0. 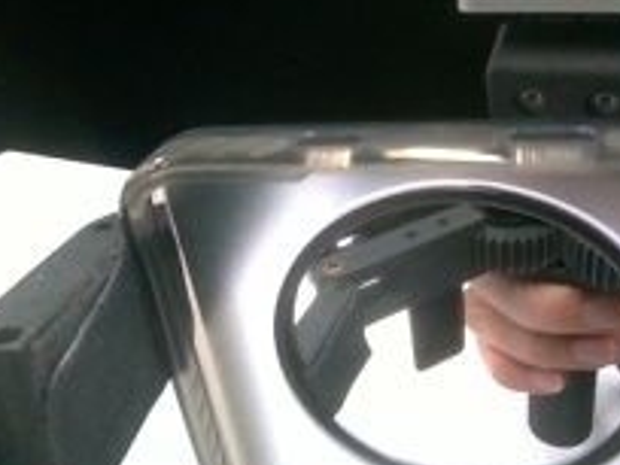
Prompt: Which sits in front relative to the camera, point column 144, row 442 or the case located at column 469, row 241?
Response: the case located at column 469, row 241

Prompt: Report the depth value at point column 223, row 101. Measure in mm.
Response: roughly 1313 millimeters

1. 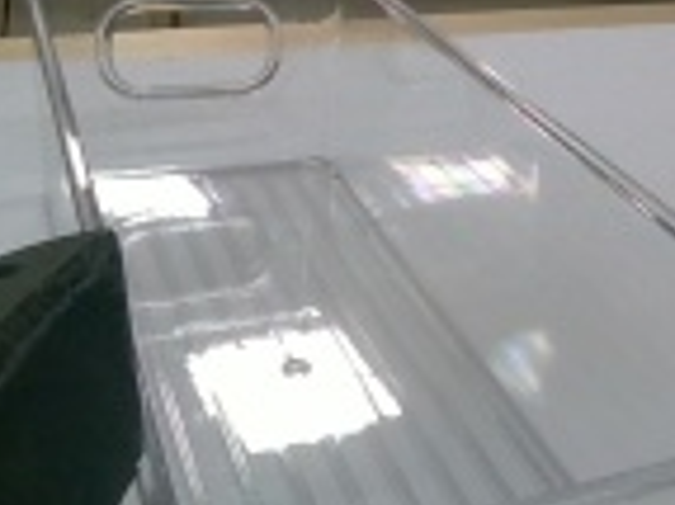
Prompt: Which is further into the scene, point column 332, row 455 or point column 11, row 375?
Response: point column 332, row 455

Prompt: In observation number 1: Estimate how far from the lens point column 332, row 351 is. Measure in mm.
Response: roughly 271 millimeters

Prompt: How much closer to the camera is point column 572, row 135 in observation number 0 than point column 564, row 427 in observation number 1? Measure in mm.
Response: 161 millimeters

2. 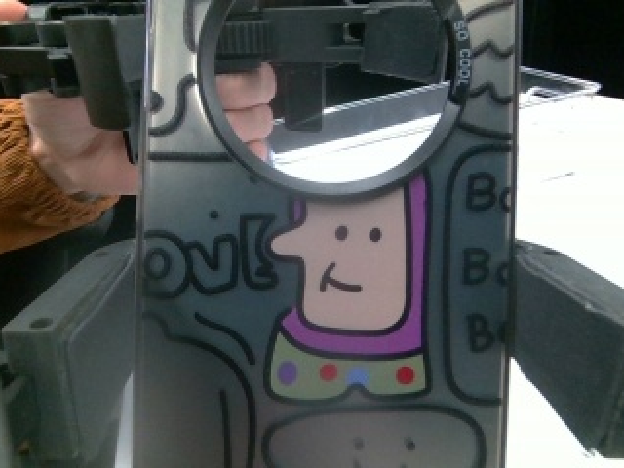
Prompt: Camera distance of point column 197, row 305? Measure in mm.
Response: roughly 75 millimeters

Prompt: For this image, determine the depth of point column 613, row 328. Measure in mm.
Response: roughly 65 millimeters

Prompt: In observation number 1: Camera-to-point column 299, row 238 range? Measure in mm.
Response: roughly 322 millimeters

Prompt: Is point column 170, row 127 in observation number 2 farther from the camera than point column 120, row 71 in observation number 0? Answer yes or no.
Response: no

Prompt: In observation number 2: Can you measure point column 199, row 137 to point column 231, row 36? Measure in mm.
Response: roughly 110 millimeters

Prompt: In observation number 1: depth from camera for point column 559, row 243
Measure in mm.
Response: roughly 216 millimeters

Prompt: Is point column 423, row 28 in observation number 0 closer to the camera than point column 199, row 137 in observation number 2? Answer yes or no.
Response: no

